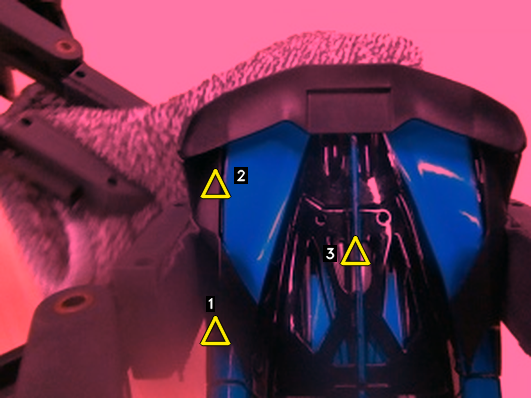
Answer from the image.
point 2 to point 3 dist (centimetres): 3.1
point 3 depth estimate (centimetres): 7.5
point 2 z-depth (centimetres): 8.1
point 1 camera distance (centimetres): 8.1
